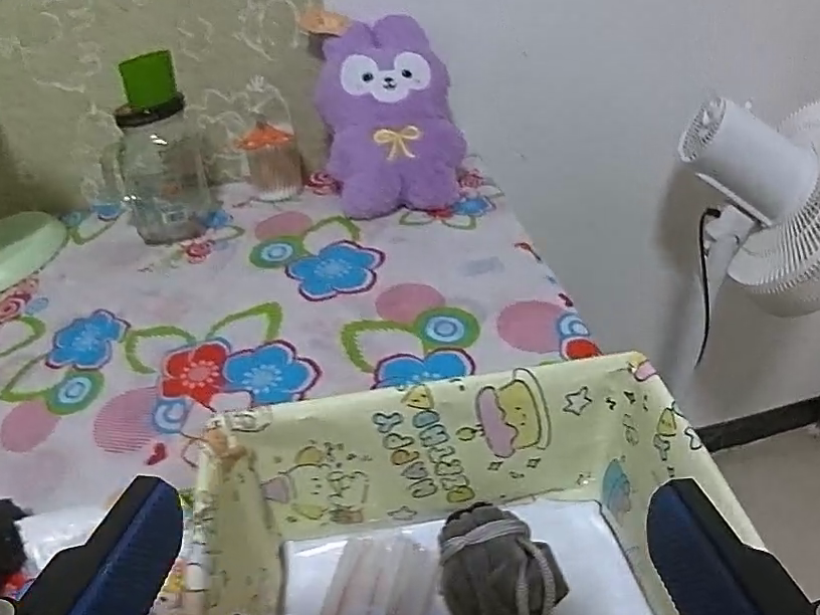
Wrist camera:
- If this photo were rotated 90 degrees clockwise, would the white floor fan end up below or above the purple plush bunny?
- below
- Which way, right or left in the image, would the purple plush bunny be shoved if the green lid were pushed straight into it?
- right
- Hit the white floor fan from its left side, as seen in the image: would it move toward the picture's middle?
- no
